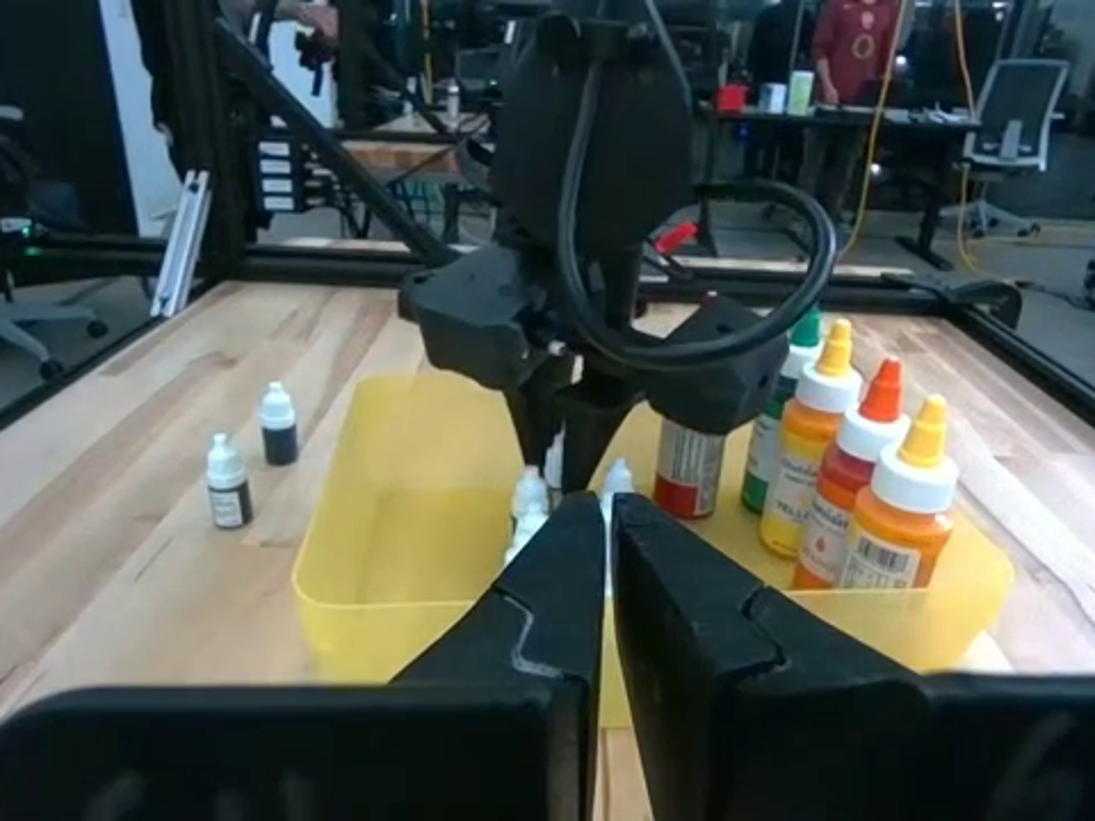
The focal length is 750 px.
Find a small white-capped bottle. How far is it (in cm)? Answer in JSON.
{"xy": [229, 498], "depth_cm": 37.0}
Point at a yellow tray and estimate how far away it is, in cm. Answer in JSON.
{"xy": [398, 566], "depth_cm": 35.5}
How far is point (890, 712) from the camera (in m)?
0.039
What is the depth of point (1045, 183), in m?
4.604
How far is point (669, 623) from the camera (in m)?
0.078
